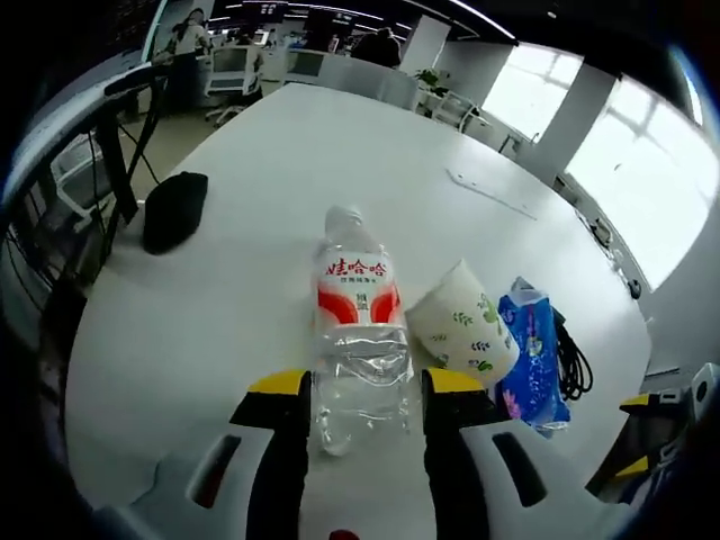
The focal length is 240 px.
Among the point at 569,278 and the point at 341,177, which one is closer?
the point at 341,177

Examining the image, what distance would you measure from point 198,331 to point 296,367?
73 millimetres

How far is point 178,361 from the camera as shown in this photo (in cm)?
10.9

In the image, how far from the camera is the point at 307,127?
14.98 inches

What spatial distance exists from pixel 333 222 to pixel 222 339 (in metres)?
0.115

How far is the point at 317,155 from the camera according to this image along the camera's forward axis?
31.4 cm

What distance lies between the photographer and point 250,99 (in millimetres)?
2011

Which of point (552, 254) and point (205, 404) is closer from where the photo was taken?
point (205, 404)

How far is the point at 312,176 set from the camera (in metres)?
0.277

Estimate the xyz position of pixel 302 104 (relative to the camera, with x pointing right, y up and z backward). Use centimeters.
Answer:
(-16.4, 41.5, -48.3)

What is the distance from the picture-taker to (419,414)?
0.140 m

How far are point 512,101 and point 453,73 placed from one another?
226.1cm

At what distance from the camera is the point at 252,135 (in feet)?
1.015

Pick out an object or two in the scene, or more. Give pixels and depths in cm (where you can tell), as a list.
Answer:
- tipped paper cup (461, 326): 13.1 cm
- flat white strip (489, 191): 46.2 cm
- white table (338, 158): 32.7 cm
- black cable (574, 360)
- clear water bottle (360, 326)
- blue tissue pack (529, 354): 17.1 cm

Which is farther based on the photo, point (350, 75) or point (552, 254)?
point (350, 75)

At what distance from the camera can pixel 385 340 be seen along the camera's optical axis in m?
0.112

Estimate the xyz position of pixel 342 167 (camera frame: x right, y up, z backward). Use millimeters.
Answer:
(-34, 142, -313)

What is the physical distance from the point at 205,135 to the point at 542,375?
2.682 m
